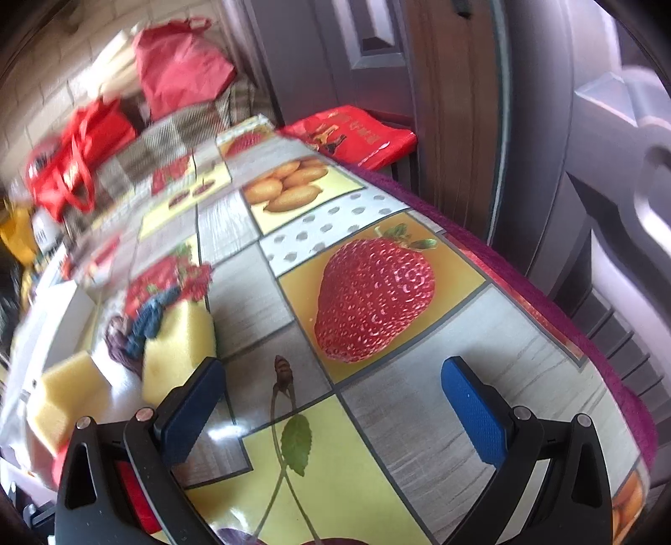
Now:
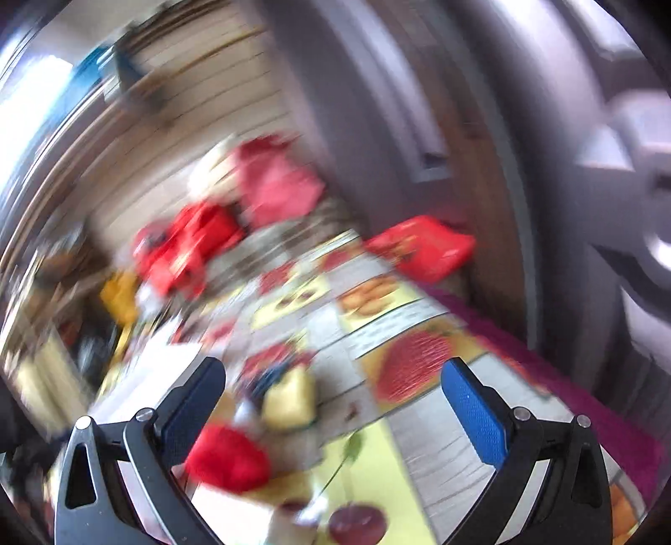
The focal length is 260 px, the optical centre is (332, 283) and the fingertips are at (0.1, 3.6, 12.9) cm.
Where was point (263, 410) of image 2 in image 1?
[147, 370]
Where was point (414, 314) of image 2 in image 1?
[358, 209]
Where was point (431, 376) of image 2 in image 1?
[408, 320]
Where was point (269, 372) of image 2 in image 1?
[153, 302]
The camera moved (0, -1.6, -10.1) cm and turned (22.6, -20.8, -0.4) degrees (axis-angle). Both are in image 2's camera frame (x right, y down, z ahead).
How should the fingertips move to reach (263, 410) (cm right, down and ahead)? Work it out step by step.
In image 1: (147, 370)
Lens distortion: large, but it mostly cancels out here
Without the rotation = (147, 370) rotated by (-22.6, 20.8, 0.4) degrees = (240, 477)
Shift in y = 477 − 410 = 67 px
Pixels from centre = 477 − 283 = 194 px
Depth = (focal length × move down − pixels from centre × move ahead) / shift = (260 × (-1.6) − 194 × (-10.1)) / 67 = (-416 − (-1959.4)) / 67 = 1543.4 / 67 = 23.0 cm
Right of the camera ≈ -6.9 cm
Down from the camera ≈ 12.6 cm
From the fingertips = (right, down, depth) − fingertips = (-6.9, 12.6, 23.0) − (0.1, 3.6, 12.9) = (-7.0, 9.0, 10.1) cm
Between the fingers? no
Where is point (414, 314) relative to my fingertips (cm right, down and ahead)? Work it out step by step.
In image 1: (358, 209)
Lens distortion: small
Without the rotation = (358, 209) rotated by (-22.6, 20.8, 0.4) degrees = (460, 313)
Shift in x = 460 − 414 = 46 px
Pixels from centre = 460 − 332 = 128 px
Depth = (focal length × move right − pixels from centre × move ahead) / shift = (260 × 0 − 128 × (-10.1)) / 46 = (0 − (-1292.8)) / 46 = 1292.8 / 46 = 28.1 cm
Right of the camera ≈ 9.1 cm
Down from the camera ≈ 3.4 cm
From the fingertips = (right, down, depth) − fingertips = (9.1, 3.4, 28.1) − (0.1, 3.6, 12.9) = (9.0, -0.2, 15.2) cm
Between the fingers? no
